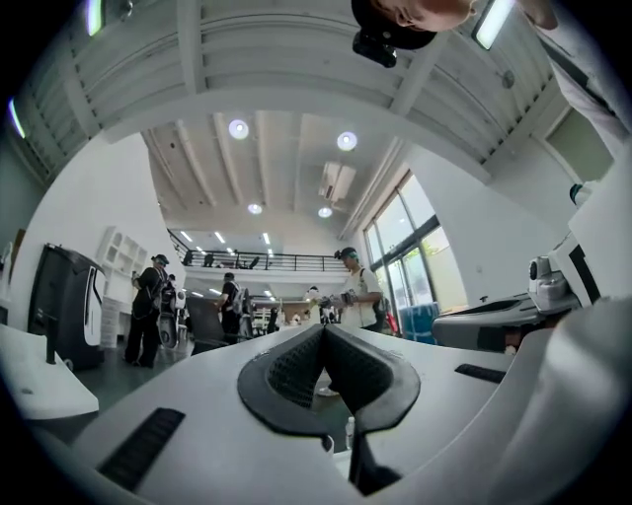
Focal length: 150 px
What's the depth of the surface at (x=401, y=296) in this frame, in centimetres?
I'd say 389.0 centimetres.
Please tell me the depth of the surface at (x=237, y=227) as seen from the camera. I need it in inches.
I'd say 237.3 inches.
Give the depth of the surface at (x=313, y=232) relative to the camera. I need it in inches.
That's 265.9 inches.
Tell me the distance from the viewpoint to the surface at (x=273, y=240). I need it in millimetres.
6509 millimetres.
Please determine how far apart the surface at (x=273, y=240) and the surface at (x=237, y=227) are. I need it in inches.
Looks like 66.1 inches.
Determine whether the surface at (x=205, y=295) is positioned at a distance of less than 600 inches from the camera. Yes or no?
Yes.
